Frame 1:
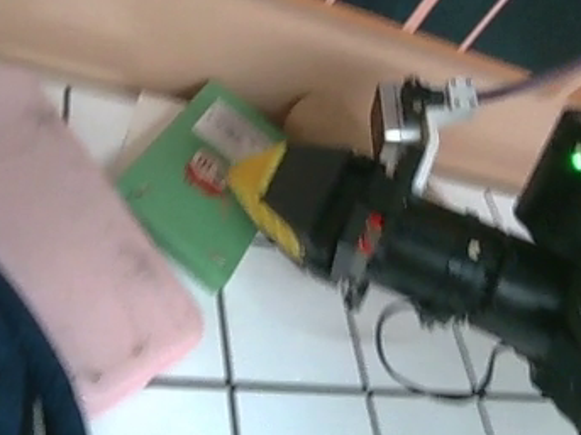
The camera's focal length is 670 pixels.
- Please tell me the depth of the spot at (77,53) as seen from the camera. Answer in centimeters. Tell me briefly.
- Around 45 cm.
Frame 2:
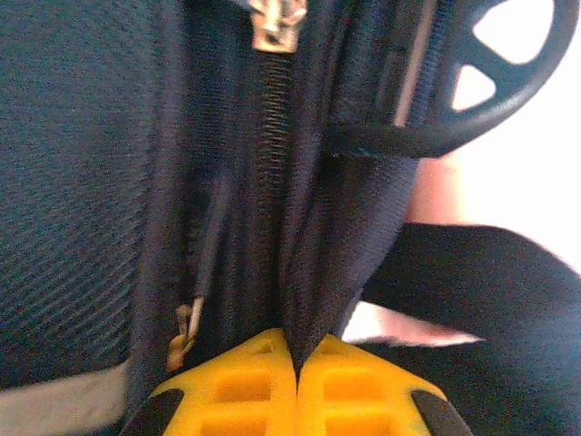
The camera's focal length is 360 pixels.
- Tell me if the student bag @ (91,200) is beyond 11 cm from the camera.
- no
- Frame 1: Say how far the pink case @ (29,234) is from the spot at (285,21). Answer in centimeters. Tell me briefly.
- I get 23 cm.
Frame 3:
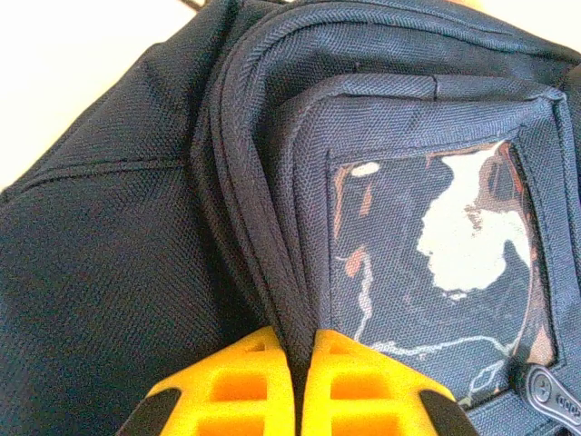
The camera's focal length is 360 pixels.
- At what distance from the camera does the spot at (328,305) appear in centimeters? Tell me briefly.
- Approximately 10 cm.
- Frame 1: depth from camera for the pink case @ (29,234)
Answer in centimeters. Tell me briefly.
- 34 cm, roughly.
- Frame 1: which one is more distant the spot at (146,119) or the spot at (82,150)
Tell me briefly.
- Looks like the spot at (146,119).
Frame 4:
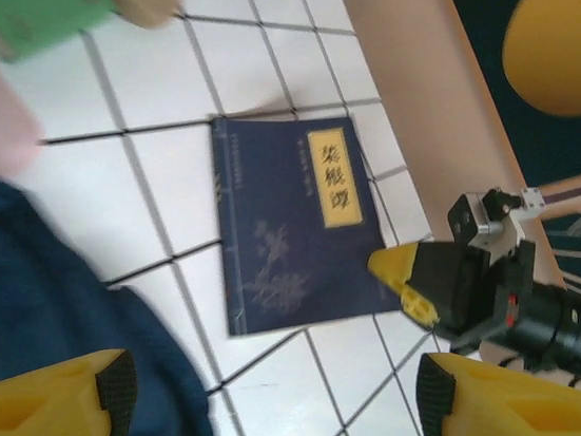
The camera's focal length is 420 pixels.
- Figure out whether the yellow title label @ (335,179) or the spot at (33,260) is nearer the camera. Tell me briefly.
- The spot at (33,260), by the look of it.
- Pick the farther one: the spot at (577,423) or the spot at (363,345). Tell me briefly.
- the spot at (363,345)
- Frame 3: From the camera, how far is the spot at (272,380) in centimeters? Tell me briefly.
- 7 cm, roughly.
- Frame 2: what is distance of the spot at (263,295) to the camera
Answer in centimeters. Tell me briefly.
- Maybe 9 cm.
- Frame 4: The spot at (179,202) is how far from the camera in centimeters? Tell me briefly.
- Somewhere near 32 cm.
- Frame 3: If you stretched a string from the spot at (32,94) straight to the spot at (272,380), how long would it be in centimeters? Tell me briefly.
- About 10 cm.
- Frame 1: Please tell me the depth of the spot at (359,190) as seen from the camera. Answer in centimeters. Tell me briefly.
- 37 cm from the camera.
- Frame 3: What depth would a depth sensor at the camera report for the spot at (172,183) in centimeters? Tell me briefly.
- 10 cm or so.
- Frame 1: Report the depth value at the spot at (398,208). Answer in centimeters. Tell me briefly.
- Around 34 cm.
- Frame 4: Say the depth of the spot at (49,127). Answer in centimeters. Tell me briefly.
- The spot at (49,127) sits about 26 cm away.
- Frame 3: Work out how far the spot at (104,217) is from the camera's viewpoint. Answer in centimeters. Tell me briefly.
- Looks like 9 cm.
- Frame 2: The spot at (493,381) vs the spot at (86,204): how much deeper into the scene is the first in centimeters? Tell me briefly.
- Estimated 4 cm.
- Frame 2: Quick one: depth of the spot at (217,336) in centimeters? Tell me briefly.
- About 8 cm.
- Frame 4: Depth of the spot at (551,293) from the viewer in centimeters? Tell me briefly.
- Estimated at 30 cm.
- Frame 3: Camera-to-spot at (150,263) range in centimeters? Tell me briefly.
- I'd say 9 cm.
